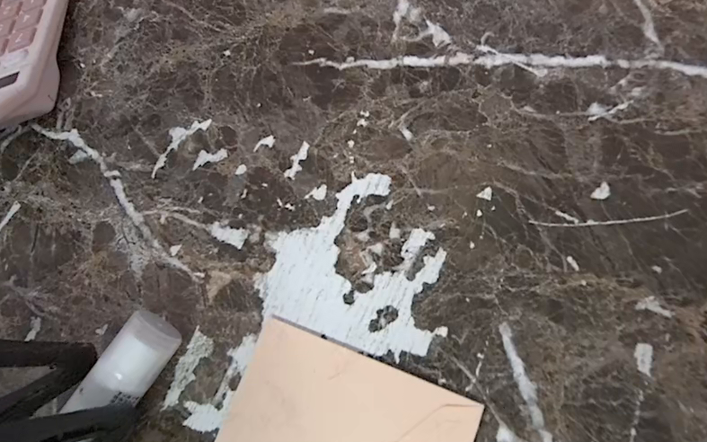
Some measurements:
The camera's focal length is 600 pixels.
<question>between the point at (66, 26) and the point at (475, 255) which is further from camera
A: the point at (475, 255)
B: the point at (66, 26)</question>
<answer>B: the point at (66, 26)</answer>
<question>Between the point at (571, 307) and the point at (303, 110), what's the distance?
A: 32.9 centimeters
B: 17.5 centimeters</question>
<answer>B: 17.5 centimeters</answer>
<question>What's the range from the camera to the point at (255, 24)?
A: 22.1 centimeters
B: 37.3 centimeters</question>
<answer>B: 37.3 centimeters</answer>
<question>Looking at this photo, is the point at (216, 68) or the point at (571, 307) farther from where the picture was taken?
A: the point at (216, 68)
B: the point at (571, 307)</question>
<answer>A: the point at (216, 68)</answer>
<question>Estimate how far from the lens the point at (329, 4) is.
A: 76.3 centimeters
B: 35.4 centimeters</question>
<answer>B: 35.4 centimeters</answer>
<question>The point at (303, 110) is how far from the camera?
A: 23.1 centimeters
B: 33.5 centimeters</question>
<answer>B: 33.5 centimeters</answer>
